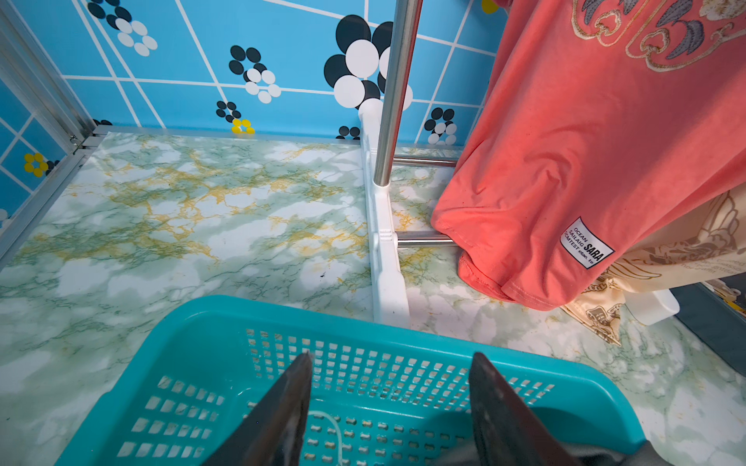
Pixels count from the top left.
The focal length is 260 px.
[request] How far sideways must you move the gripper to be aligned with the teal basket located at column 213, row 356? Use cm.
[reply] 13.7 left
[request] How far in the gripper's pointing direction does the teal basket lie beyond the fingertips? Use cm.
[reply] 7.7
